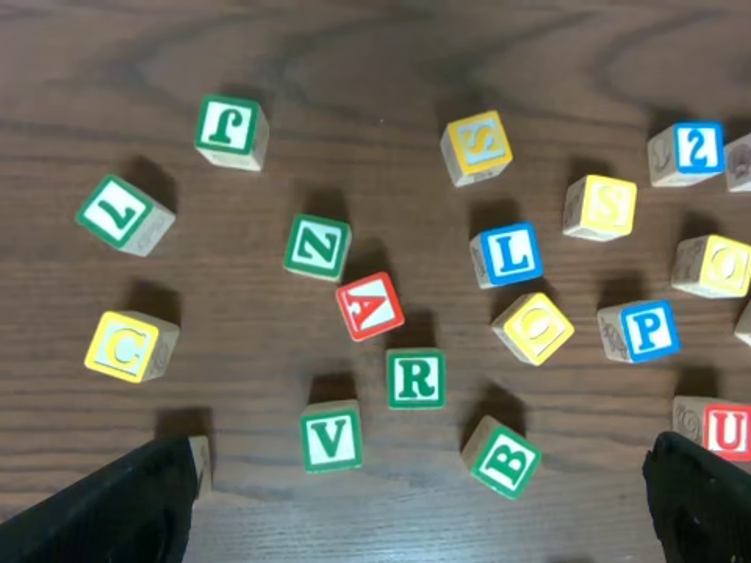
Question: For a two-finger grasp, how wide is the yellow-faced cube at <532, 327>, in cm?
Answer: 3.3 cm.

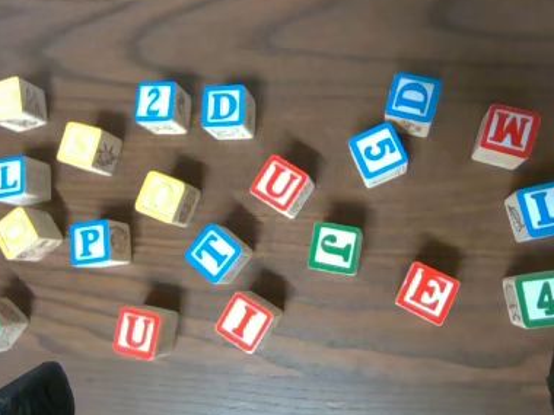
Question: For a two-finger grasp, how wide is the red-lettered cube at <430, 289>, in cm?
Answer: 3.1 cm.

